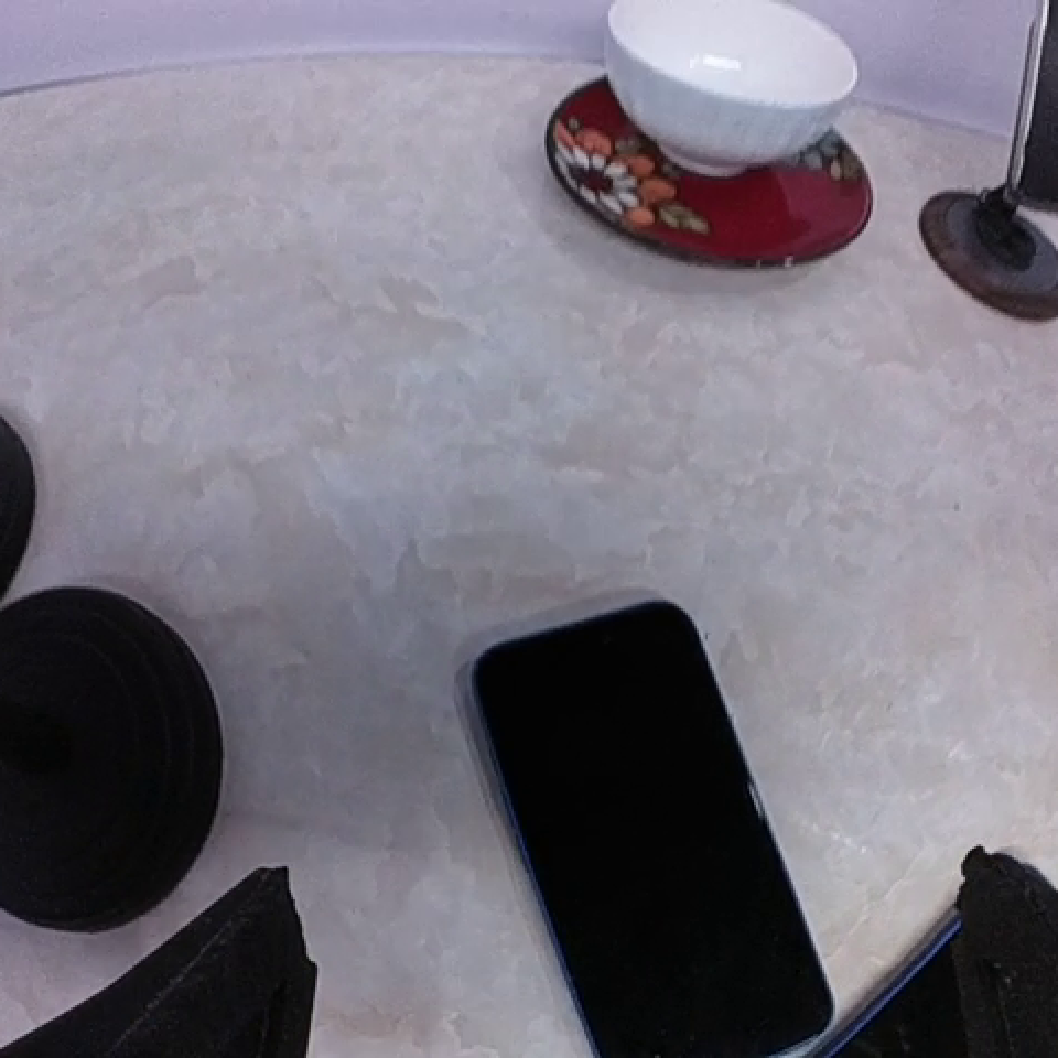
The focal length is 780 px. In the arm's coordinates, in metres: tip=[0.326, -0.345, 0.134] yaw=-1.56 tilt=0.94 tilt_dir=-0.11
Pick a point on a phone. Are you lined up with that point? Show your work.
Phone: at (651, 854)
Spot straight below the gripper: (561, 906)
Offset right in the picture ~ 0.025 m
Offset up in the picture ~ 0.016 m
Picture right, in the arm's axes = (cos(yaw), sin(yaw)) = (cos(-1.56), sin(-1.56)) = (0.011, -1.000)
Picture up, in the arm's axes = (-sin(yaw), cos(yaw)) = (1.000, 0.011)
Move = offset right * picture right + offset up * picture up = 0.025 * (0.011, -1.000) + 0.016 * (1.000, 0.011) = (0.016, -0.025) m
Target = tip + move = (0.326, -0.345) + (0.016, -0.025) = (0.342, -0.370) m
Distance to move = sqrt(0.016**2 + (-0.025)**2) = 0.030 m
Lined up (within 0.02 m)? 0.030 >= 0.02, so no
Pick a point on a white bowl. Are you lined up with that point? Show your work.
White bowl: at (686, 54)
Spot straight below the gripper: (561, 906)
Offset right in the picture ~ 0.051 m
Offset up in the picture ~ 0.365 m
Picture right, in the arm's axes = (cos(yaw), sin(yaw)) = (cos(-1.56), sin(-1.56)) = (0.011, -1.000)
Picture up, in the arm's axes = (-sin(yaw), cos(yaw)) = (1.000, 0.011)
Move = offset right * picture right + offset up * picture up = 0.051 * (0.011, -1.000) + 0.365 * (1.000, 0.011) = (0.366, -0.047) m
Target = tip + move = (0.326, -0.345) + (0.366, -0.047) = (0.692, -0.392) m
Distance to move = sqrt(0.366**2 + (-0.047)**2) = 0.369 m
Lined up (within 0.02 m)? 0.369 >= 0.02, so no
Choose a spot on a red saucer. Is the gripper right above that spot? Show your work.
Red saucer: at (783, 214)
Spot straight below the gripper: (561, 906)
Offset right in the picture ~ 0.099 m
Offset up in the picture ~ 0.288 m
Picture right, in the arm's axes = (cos(yaw), sin(yaw)) = (cos(-1.56), sin(-1.56)) = (0.011, -1.000)
Picture up, in the arm's axes = (-sin(yaw), cos(yaw)) = (1.000, 0.011)
Move = offset right * picture right + offset up * picture up = 0.099 * (0.011, -1.000) + 0.288 * (1.000, 0.011) = (0.289, -0.096) m
Target = tip + move = (0.326, -0.345) + (0.289, -0.096) = (0.615, -0.441) m
Distance to move = sqrt(0.289**2 + (-0.096)**2) = 0.305 m
Lined up (within 0.02 m)? 0.305 >= 0.02, so no
